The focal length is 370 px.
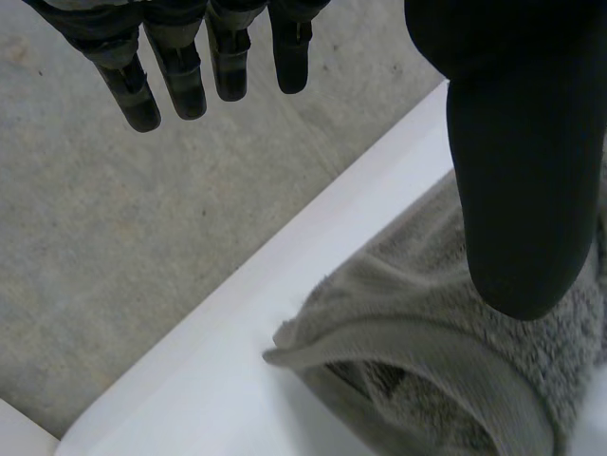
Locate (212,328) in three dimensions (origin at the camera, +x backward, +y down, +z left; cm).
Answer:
(-44.4, 11.6, 10.9)

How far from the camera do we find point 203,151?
0.56 meters

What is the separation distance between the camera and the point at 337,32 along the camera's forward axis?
0.62 metres

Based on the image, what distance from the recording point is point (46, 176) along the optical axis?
491mm

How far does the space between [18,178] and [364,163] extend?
0.48m

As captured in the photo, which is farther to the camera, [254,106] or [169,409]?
[254,106]

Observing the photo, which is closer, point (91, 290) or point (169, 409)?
point (169, 409)

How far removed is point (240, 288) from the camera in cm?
50.0

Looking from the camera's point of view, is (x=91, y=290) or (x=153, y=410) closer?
(x=153, y=410)

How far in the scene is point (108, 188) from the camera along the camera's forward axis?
0.52 m

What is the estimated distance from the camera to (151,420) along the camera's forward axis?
0.35 m

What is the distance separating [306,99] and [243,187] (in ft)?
0.59

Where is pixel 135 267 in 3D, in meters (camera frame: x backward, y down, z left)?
(-0.537, 0.052, 0.245)

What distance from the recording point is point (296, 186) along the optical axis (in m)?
0.61

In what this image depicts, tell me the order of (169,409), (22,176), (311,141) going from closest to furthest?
(169,409)
(22,176)
(311,141)

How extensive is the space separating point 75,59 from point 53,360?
1.345ft

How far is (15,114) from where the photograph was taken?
475mm

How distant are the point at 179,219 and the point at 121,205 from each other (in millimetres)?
81

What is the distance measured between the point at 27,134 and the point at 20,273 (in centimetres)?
18.2

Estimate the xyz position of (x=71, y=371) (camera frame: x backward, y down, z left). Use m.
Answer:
(-0.518, 0.197, 0.327)

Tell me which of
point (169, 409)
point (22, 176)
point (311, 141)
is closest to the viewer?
point (169, 409)

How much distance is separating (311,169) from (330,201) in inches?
3.85

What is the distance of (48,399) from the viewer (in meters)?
0.51
